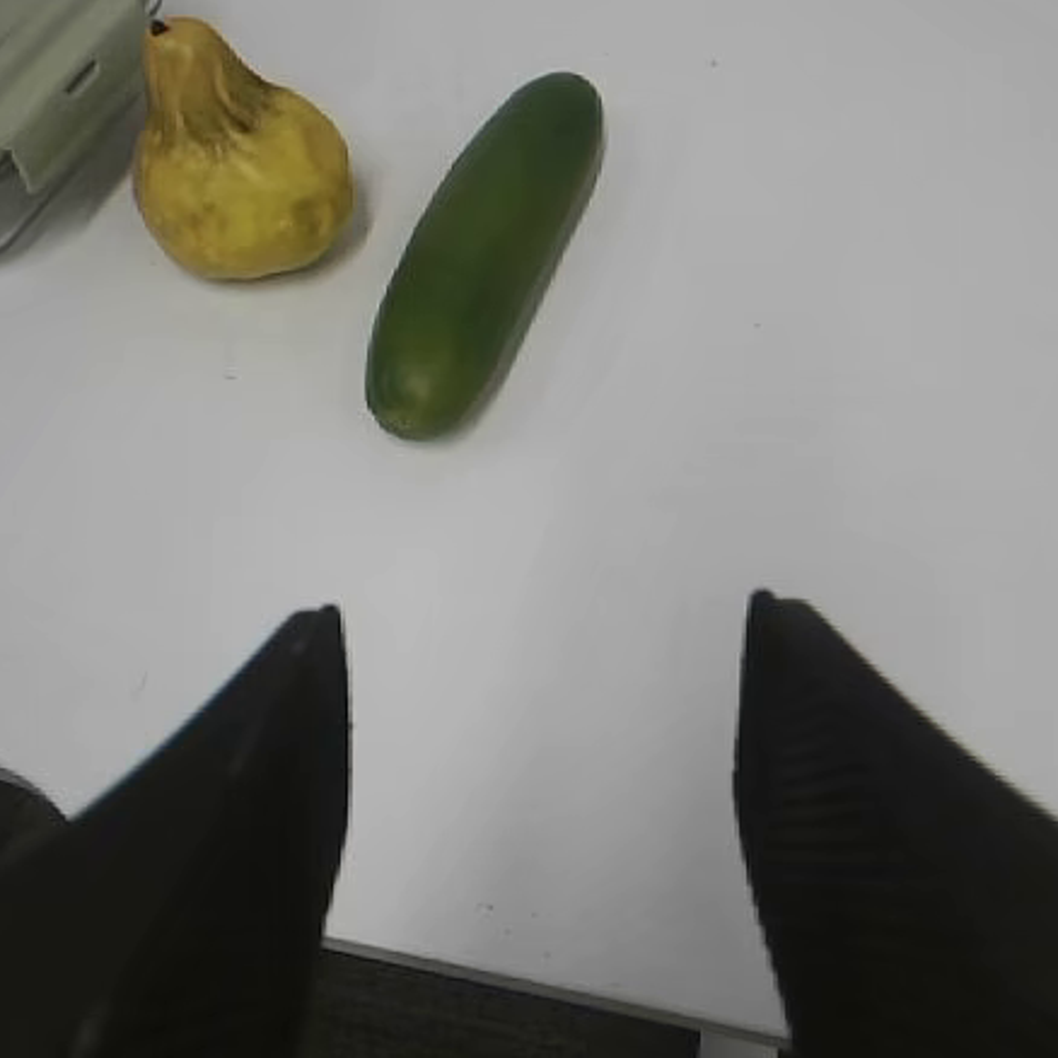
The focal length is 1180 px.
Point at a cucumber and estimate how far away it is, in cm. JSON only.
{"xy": [506, 211], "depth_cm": 41.4}
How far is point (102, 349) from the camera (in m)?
0.414
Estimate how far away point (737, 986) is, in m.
0.310
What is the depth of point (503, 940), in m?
0.313
